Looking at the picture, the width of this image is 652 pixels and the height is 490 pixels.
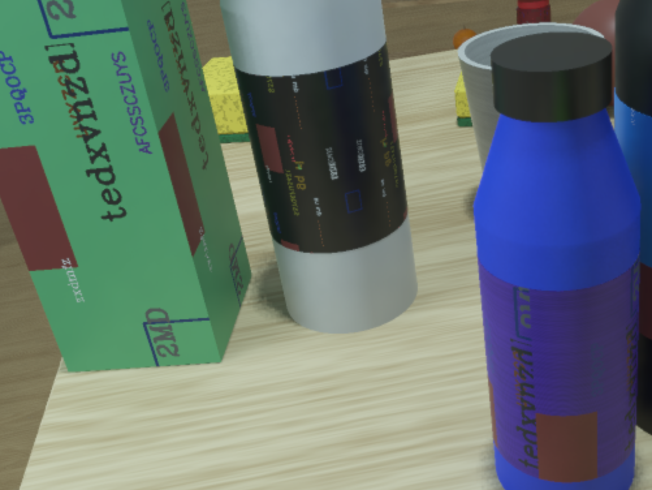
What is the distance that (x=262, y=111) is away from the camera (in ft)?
1.036

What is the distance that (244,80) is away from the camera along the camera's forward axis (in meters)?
0.316

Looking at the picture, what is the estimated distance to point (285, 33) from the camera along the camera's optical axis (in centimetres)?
29.4

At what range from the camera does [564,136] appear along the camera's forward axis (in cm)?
20.3

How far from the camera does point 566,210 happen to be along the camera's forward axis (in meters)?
0.207

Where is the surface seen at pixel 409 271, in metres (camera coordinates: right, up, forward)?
(0.036, -0.011, 0.362)

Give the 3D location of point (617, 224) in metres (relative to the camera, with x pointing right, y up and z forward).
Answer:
(0.074, 0.005, 0.210)

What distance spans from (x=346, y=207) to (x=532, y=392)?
0.389 ft

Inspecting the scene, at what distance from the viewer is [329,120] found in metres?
0.310

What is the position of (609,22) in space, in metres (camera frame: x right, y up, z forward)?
(0.164, 0.129, 0.475)

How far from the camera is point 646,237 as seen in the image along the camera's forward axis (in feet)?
0.804

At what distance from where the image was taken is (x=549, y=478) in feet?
0.824

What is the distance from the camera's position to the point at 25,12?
11.25 inches
